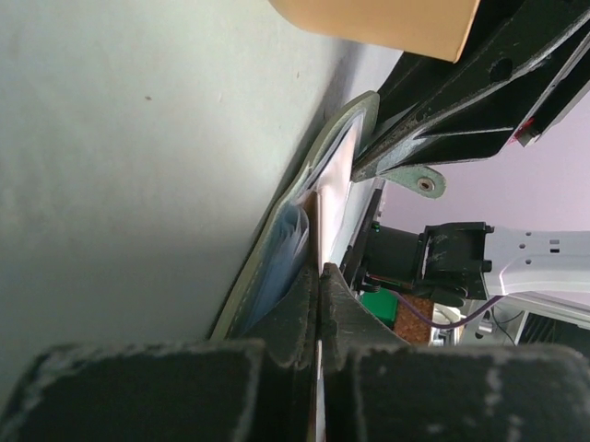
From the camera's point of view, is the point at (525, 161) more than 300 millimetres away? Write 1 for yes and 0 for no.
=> 1
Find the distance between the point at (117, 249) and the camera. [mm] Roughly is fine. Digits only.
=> 62
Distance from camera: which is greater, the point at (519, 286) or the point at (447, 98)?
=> point at (519, 286)
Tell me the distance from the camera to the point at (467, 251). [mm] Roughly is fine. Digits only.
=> 415
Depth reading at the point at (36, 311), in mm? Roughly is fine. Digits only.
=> 51
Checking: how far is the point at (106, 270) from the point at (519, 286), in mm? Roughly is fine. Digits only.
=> 430
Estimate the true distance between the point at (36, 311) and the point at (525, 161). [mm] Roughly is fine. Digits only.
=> 755
